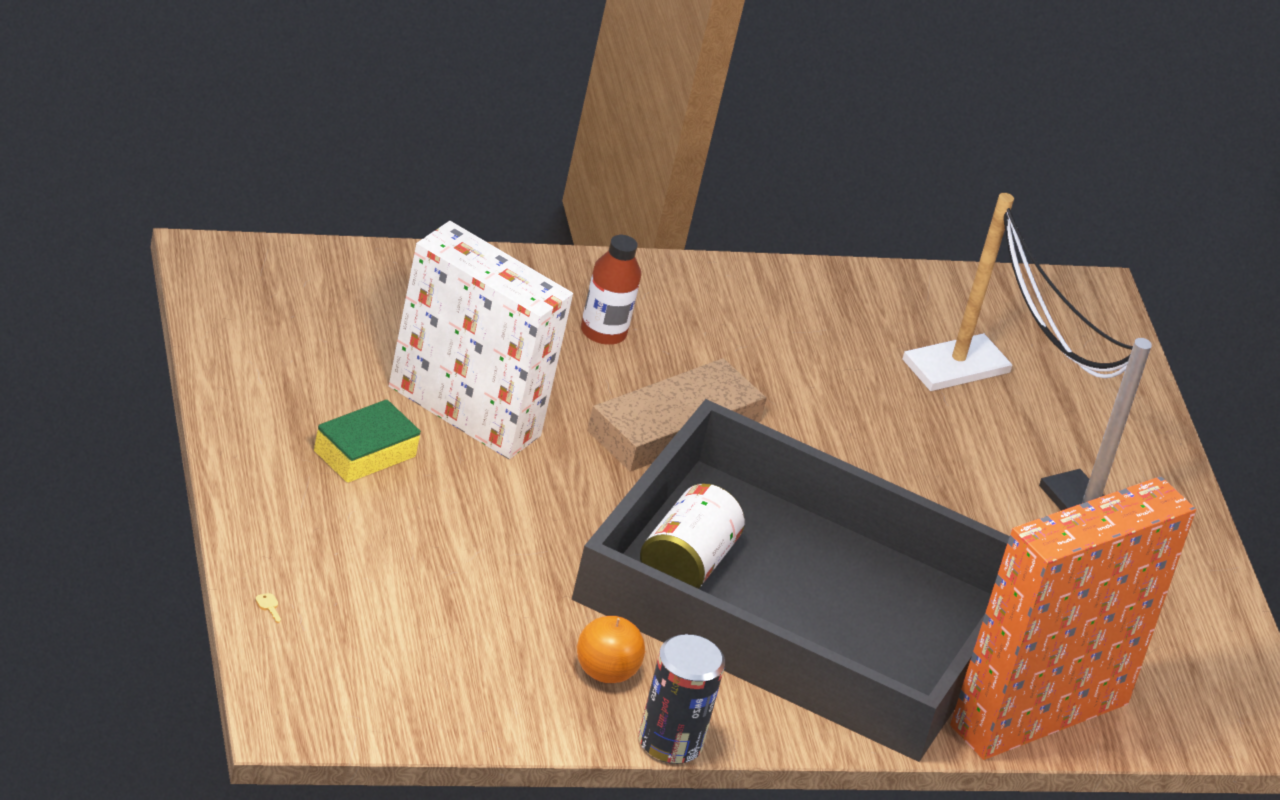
> Could you check which is nearer to the camera, pixel (310,128) or the bottle seen at (612,293)?
the bottle seen at (612,293)
> Does the can seen at (695,534) sit beyond the 9m mark from the camera?
no
> Please tell me the depth of the box seen at (668,409) as seen from the camera. I need it in meters.
4.82m
> Give me the range from the camera to pixel (844,559). I need it in meters.
4.73m
> Pixel (649,766) is how far from the camera (meters)?
4.43m
> At what distance from the camera does pixel (1036,509) appear (meters)?
4.86m
> What is the depth value of pixel (345,556) (meters)?
4.59m
